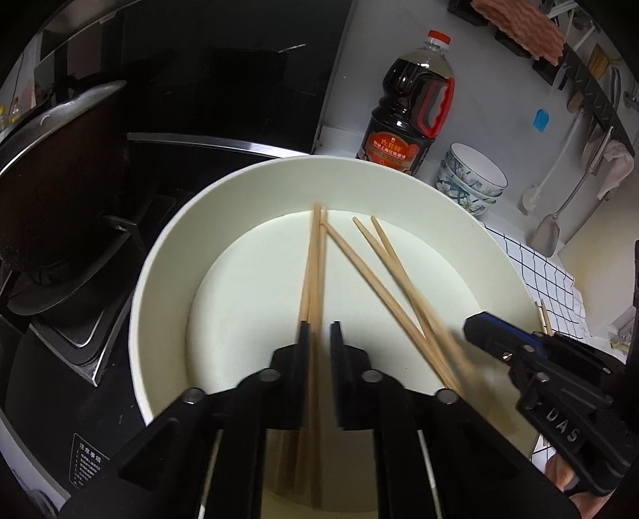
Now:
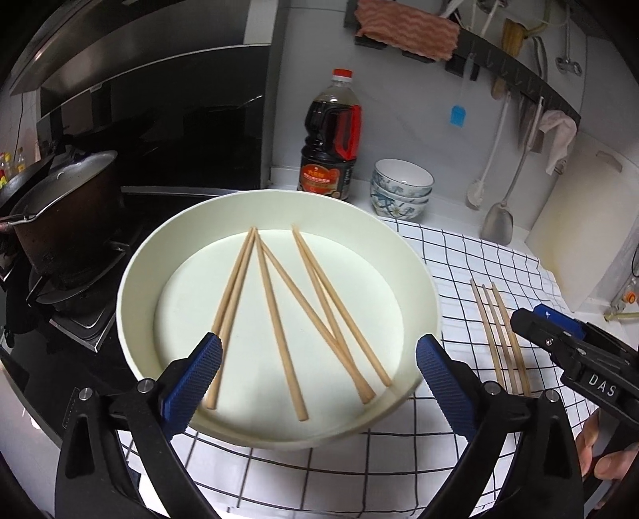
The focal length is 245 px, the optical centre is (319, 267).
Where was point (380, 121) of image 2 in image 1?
[458, 100]
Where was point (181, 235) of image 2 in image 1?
[222, 212]
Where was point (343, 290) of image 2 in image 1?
[437, 309]
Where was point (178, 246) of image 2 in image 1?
[217, 229]
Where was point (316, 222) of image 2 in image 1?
[401, 211]
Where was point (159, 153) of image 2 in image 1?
[181, 94]
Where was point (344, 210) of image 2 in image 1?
[441, 205]
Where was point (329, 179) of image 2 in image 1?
[405, 154]
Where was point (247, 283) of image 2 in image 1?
[324, 295]
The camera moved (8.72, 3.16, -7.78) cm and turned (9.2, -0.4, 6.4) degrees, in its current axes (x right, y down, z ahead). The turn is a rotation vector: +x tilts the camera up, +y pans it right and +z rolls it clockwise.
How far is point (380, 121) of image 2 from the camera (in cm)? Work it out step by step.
In image 1: (458, 100)
Lens distortion: too large to triangulate
Depth ~ 41.7 cm
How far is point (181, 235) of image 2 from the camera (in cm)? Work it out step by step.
In image 1: (222, 212)
Lens distortion: too large to triangulate
Depth ~ 24.9 cm
